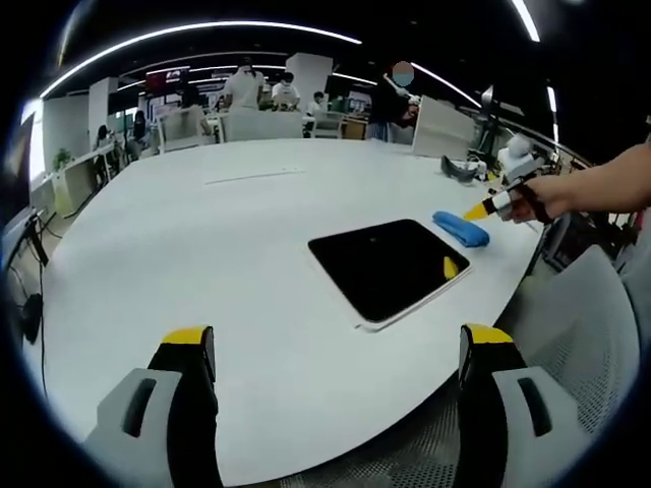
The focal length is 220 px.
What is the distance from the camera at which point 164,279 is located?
0.226 meters

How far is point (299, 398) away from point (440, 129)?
147.8 centimetres

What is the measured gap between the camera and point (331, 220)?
15.29 inches

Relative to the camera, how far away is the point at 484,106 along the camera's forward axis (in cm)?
170.2

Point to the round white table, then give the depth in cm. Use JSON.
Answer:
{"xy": [203, 253], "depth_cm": 28.0}

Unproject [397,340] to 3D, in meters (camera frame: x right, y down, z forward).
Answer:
(0.065, 0.098, 0.206)

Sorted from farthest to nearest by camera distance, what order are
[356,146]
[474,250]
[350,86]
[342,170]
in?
1. [350,86]
2. [356,146]
3. [342,170]
4. [474,250]

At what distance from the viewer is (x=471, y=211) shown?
1.143 feet

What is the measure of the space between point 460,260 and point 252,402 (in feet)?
1.160

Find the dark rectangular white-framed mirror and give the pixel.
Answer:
(389, 266)

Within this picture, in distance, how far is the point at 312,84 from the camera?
4512mm

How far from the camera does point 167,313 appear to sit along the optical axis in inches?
7.39

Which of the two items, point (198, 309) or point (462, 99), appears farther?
point (462, 99)

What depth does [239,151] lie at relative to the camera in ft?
2.690

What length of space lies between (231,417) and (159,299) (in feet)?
0.574

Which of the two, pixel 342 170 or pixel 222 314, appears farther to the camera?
pixel 342 170

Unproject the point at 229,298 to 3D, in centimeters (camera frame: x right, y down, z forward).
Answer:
(-12.4, 5.9, 22.5)

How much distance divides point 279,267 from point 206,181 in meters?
0.430

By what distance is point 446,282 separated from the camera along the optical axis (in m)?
0.279
